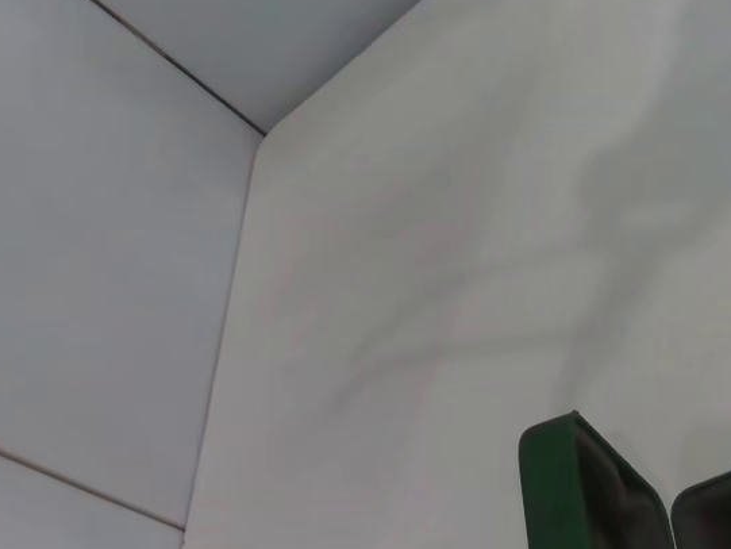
What's the depth of the point at [666, 37] in this frame?
Answer: Around 40.7 cm.
Using depth, how far is the point at [503, 313] from the point at [330, 191]?
Answer: Around 22.9 cm.
what is distance of the point at [503, 313] to the camera
Answer: Around 38.8 cm.
